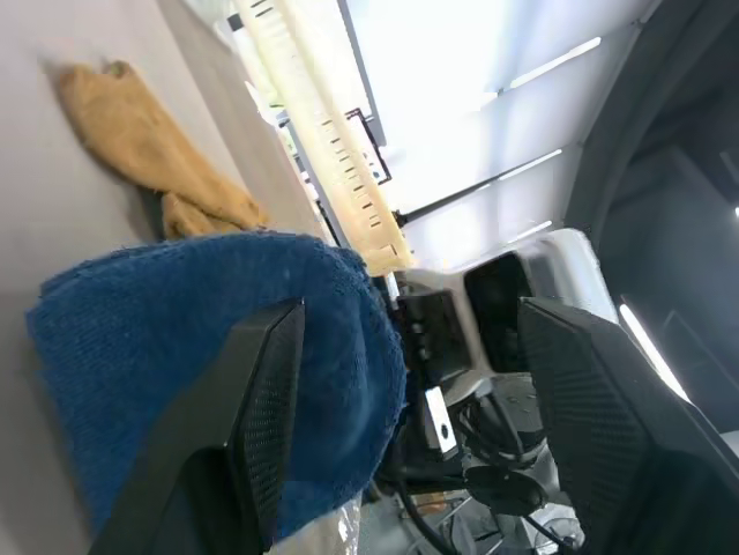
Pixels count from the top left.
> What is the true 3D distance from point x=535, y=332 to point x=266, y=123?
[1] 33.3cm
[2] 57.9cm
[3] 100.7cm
2
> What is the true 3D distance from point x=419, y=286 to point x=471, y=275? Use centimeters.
2.7cm
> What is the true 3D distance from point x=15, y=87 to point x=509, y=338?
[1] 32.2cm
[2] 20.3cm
2
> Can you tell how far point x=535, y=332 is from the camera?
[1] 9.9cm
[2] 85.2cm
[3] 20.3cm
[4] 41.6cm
1
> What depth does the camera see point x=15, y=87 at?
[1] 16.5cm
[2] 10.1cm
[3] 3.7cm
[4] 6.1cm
1
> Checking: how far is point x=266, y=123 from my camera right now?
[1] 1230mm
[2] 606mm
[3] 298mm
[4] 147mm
2
